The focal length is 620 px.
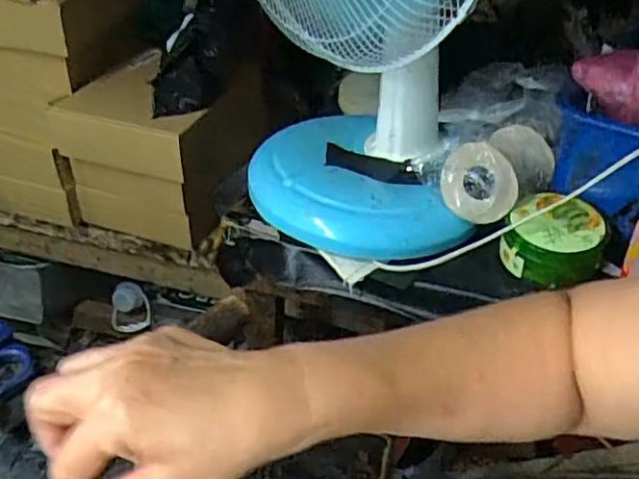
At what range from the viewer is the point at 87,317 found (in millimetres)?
1227

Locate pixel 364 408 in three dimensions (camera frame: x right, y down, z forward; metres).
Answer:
(0.022, 0.083, 0.308)

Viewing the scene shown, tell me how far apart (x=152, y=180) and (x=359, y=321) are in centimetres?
37.2

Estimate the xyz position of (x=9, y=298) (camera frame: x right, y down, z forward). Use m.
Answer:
(-0.578, 0.110, 1.162)

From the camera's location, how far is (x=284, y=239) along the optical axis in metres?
0.712

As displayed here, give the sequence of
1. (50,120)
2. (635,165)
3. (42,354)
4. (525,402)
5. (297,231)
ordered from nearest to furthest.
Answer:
(525,402) < (42,354) < (635,165) < (297,231) < (50,120)

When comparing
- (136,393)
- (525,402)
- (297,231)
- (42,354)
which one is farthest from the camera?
(297,231)

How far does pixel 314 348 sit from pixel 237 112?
0.716 metres

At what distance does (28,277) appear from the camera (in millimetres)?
1131

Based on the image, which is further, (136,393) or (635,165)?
(635,165)

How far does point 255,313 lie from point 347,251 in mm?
184

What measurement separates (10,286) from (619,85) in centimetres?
105.0

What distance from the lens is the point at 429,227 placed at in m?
0.674

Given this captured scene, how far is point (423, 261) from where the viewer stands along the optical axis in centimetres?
65.6

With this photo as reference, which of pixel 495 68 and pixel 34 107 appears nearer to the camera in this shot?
pixel 495 68

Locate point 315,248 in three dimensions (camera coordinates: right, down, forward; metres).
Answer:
(-0.005, 0.010, 0.690)

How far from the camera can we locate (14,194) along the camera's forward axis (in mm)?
1039

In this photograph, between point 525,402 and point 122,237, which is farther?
point 122,237

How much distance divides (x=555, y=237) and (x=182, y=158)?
0.493m

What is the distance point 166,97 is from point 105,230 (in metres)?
0.280

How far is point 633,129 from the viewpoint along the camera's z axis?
23.93 inches

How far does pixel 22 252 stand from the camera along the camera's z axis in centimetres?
111.3

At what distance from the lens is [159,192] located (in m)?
0.910
